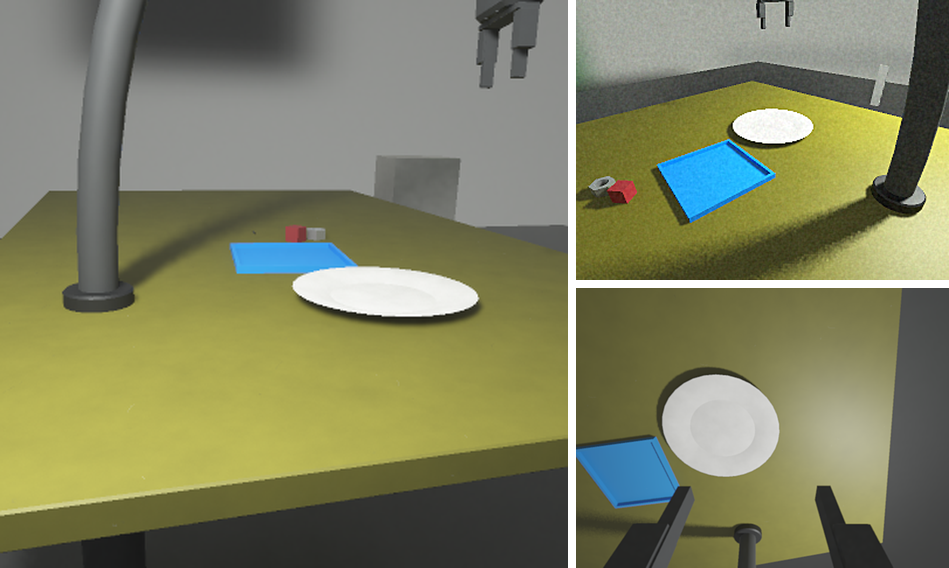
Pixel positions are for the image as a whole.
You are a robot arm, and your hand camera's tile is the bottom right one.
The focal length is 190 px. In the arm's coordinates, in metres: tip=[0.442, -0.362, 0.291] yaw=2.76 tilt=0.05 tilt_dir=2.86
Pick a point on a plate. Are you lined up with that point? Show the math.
Plate: at (720, 425)
Going straight down, the gripper lands at: (755, 383)
Offset right in the image ≈ -0.081 m
Offset up in the image ≈ -0.090 m
Image right, in the arm's axes = (cos(yaw), sin(yaw)) = (cos(2.76), sin(2.76)) = (-0.928, 0.372)
Image up, in the arm's axes = (-sin(yaw), cos(yaw)) = (-0.372, -0.928)
Move = offset right * image right + offset up * image up = -0.081 * (-0.928, 0.372) + (-0.090) * (-0.372, -0.928) = (0.109, 0.053) m
Target = tip + move = (0.442, -0.362) + (0.109, 0.053) = (0.551, -0.309) m
Distance to move = sqrt(0.109^2 + 0.053^2) = 0.121 m
Lined up (within 0.02 m)? 0.121 >= 0.02, so no
